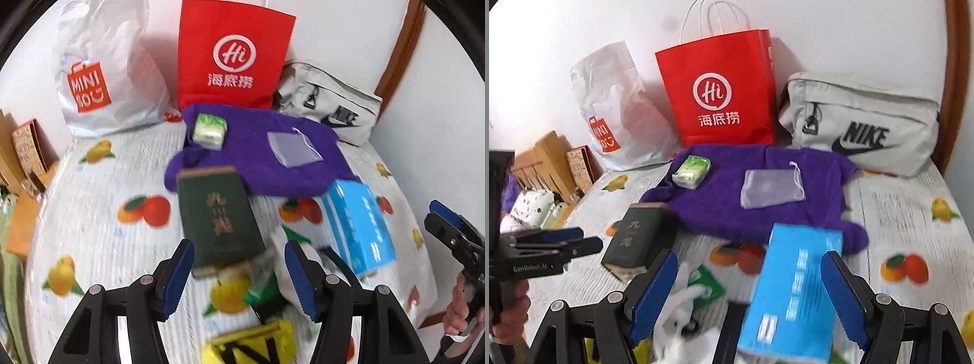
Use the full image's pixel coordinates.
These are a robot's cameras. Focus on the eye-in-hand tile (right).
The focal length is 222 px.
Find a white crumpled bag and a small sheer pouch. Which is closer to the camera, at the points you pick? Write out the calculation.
White crumpled bag: pixel (676, 317), depth: about 20.8 cm
Small sheer pouch: pixel (770, 182), depth: about 39.4 cm
Comparison: 20.8 < 39.4
Closer to the camera: white crumpled bag
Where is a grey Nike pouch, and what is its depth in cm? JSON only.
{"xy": [863, 122], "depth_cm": 36.0}
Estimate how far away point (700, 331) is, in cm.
23.0
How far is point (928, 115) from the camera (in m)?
0.319
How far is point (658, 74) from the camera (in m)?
0.517
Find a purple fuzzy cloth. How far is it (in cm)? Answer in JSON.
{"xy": [715, 204], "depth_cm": 38.7}
